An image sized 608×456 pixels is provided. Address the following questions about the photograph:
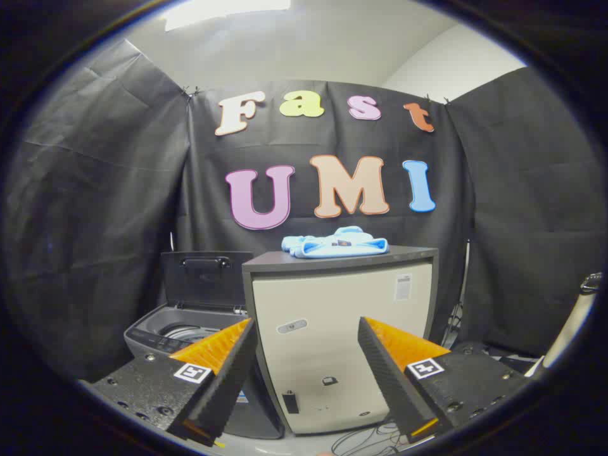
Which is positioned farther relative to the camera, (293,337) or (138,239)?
(138,239)

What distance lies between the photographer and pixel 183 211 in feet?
2.78

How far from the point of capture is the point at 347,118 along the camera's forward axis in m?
0.93

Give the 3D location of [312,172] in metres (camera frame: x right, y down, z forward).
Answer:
(0.036, -0.278, 0.877)

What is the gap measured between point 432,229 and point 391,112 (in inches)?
31.47

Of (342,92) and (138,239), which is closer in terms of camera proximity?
(138,239)

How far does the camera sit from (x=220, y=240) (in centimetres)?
89.0

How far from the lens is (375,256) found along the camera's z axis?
35.8 centimetres

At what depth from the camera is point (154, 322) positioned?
486 millimetres

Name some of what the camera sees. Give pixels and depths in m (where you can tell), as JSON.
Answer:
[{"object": "grey top-loading washing machine", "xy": [179, 333], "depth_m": 0.533}, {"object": "beige cabinet", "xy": [337, 330], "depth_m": 0.356}, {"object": "pale pole", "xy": [572, 323]}]

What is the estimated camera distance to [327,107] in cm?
93.3

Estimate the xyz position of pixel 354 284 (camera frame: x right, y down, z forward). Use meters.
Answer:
(0.091, 0.116, 0.356)

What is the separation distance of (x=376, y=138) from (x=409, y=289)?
89.2cm

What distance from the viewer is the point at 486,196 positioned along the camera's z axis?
0.86 metres

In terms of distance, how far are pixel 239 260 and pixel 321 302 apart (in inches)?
14.42

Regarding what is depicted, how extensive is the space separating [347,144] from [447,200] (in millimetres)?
633

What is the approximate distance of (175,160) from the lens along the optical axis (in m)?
0.80
